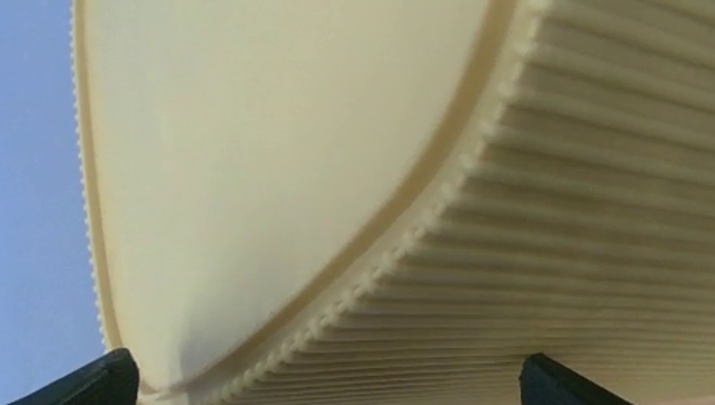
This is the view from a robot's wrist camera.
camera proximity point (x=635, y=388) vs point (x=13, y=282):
point (x=635, y=388)
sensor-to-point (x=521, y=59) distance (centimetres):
8
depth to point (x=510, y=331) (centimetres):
13
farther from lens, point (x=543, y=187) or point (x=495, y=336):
point (x=495, y=336)
